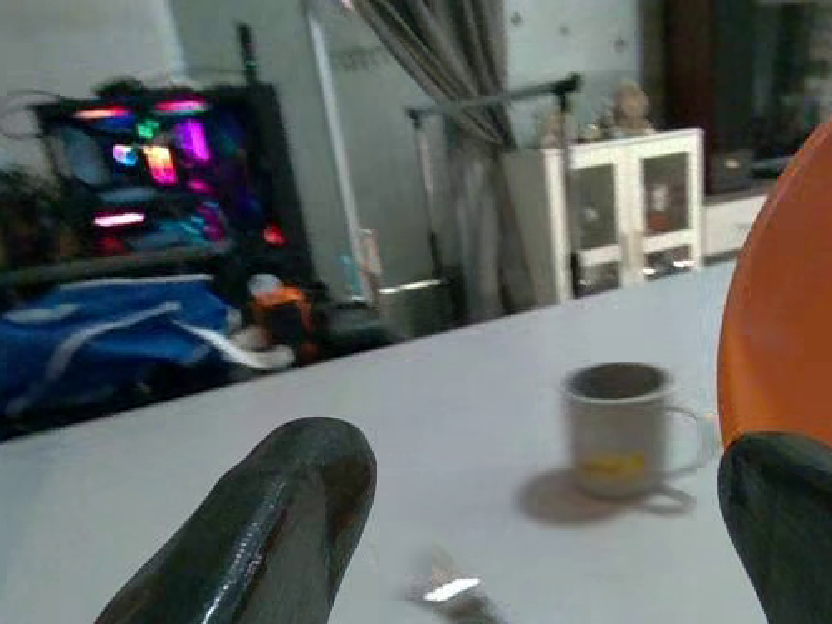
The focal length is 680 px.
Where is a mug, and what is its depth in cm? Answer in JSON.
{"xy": [623, 427], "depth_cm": 44.5}
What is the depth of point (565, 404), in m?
0.47
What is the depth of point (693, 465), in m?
0.49
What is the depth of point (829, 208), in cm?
22.1
